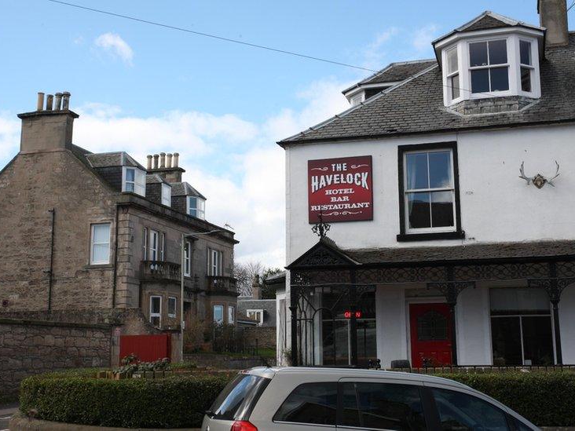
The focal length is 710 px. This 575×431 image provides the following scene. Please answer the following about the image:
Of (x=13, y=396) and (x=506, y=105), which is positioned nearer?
(x=506, y=105)

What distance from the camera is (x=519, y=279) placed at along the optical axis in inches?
610

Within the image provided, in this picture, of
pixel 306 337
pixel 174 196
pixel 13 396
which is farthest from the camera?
pixel 174 196

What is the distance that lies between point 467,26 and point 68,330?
15.1 meters

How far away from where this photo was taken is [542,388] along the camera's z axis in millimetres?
11170

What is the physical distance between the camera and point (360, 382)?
7.18 m

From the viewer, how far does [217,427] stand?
7.15m

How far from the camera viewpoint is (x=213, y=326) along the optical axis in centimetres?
3941

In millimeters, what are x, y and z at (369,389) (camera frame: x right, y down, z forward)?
(826, 1754, 7164)

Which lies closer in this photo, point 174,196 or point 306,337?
point 306,337

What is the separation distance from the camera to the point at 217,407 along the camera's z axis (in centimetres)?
756

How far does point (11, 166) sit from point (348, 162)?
77.4 feet

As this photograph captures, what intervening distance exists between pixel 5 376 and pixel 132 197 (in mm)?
15070

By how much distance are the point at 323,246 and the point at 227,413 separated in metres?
8.52

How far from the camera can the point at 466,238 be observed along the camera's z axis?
16031mm

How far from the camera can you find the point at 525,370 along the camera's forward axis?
12562 millimetres

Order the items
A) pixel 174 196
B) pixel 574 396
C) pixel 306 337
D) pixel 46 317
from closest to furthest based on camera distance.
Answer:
pixel 574 396 → pixel 306 337 → pixel 46 317 → pixel 174 196

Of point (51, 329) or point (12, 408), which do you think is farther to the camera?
point (51, 329)

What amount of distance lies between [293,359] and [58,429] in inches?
218

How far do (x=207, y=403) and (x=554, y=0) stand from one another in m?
15.0

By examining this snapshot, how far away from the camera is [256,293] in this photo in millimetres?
71140

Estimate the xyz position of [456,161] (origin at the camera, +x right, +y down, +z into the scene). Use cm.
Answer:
(393, -126, 1646)

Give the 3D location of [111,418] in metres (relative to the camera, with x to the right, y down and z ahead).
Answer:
(-2.74, 3.18, 11.26)
